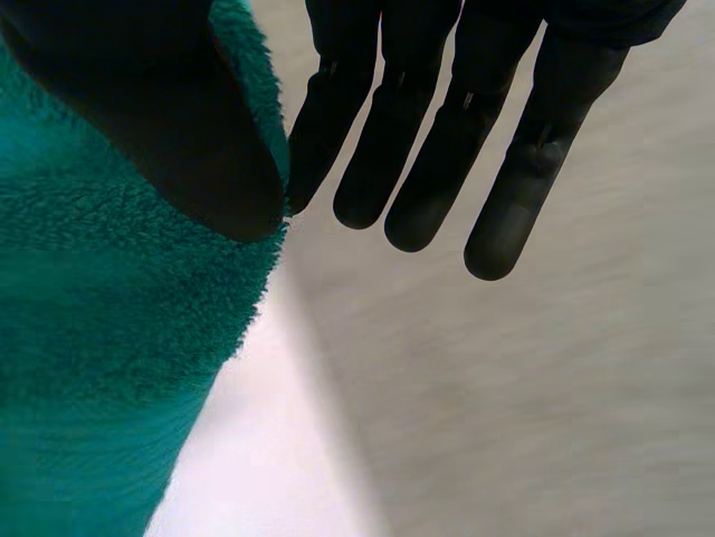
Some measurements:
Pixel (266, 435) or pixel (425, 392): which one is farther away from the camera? pixel (425, 392)
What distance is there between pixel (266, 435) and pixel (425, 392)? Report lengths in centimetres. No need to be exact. 21 cm
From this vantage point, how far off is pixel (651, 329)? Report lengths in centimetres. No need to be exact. 46 cm
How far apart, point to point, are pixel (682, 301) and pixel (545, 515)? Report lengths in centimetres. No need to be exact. 28 cm
